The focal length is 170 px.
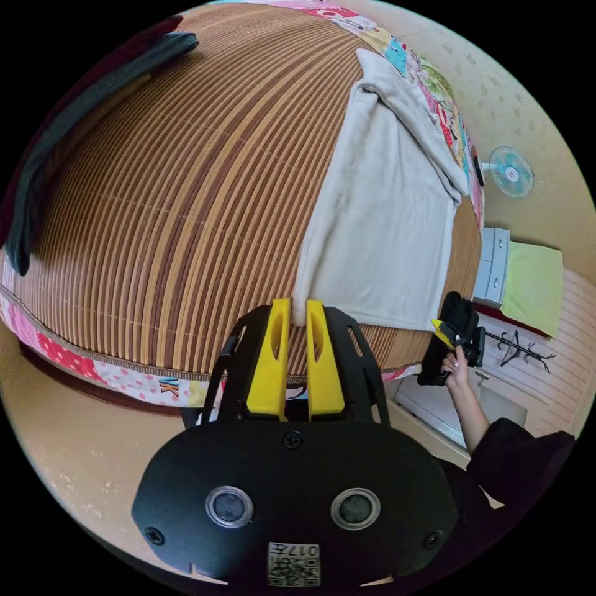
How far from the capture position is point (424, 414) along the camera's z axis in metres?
2.05

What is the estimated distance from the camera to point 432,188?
27.5 centimetres

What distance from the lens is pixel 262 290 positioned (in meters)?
0.18

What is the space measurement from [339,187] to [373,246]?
0.10 m

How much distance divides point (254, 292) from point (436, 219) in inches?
17.13

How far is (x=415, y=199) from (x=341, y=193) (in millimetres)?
202

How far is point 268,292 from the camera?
0.585ft

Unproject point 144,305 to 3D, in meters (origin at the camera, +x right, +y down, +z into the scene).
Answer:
(-0.147, 0.002, 0.124)

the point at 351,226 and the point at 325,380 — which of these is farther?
the point at 351,226

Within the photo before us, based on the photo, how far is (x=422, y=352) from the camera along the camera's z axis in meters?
0.52

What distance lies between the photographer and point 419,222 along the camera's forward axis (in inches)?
11.05

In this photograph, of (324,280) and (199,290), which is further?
(324,280)

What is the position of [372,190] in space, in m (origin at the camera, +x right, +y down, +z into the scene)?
(0.100, -0.157, 0.201)

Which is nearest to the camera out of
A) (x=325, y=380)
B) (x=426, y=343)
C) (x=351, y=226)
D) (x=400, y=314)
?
(x=325, y=380)

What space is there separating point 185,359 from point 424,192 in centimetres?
49.4

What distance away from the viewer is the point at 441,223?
32.8cm

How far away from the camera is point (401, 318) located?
1.069ft

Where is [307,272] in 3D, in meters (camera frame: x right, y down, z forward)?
(0.007, -0.032, 0.184)

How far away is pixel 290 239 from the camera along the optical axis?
0.17m

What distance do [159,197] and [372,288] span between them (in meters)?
0.29

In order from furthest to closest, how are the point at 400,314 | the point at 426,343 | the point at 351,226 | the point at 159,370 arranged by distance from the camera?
1. the point at 426,343
2. the point at 400,314
3. the point at 351,226
4. the point at 159,370

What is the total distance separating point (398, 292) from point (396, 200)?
162 mm

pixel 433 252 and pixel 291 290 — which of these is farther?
pixel 433 252
